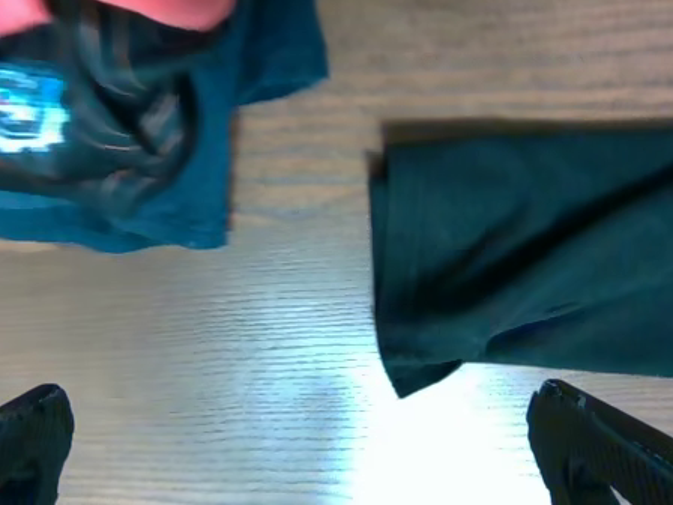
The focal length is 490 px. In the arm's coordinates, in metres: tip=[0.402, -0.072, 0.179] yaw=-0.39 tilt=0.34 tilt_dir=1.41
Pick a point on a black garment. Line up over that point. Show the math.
Black garment: at (576, 244)
Spot straight below the gripper: (326, 254)
Gap right in the picture ≈ 0.136 m
Gap up in the picture ≈ 0.009 m
Picture right, in the arm's axes = (cos(yaw), sin(yaw)) = (cos(-0.39), sin(-0.39)) = (0.925, -0.380)
Picture up, in the arm's axes = (-sin(yaw), cos(yaw)) = (0.380, 0.925)
Move = gap right · picture right + gap up · picture up = 0.136 · (0.925, -0.380) + 0.009 · (0.380, 0.925) = (0.129, -0.043) m
New position = tip + move = (0.402, -0.072) + (0.129, -0.043) = (0.531, -0.115) m
Distance to move = √(0.129² + (-0.043)²) = 0.136 m
Lined up before the move (within 0.02 m)? 0.136 ≥ 0.02, so no
